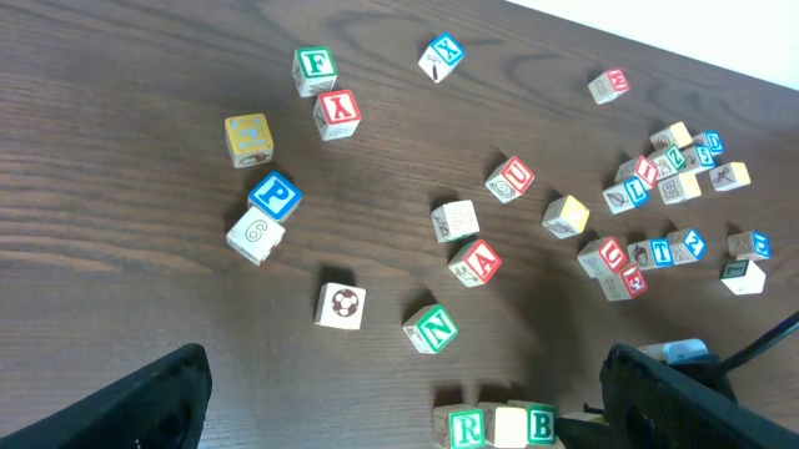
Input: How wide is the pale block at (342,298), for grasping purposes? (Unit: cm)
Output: 3.4 cm
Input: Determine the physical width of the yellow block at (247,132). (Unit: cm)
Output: 3.0 cm
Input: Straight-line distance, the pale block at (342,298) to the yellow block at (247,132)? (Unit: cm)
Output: 14.7 cm
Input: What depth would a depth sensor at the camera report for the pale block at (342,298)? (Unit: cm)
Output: 30.5 cm
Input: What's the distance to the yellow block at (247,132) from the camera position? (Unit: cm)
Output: 31.1 cm
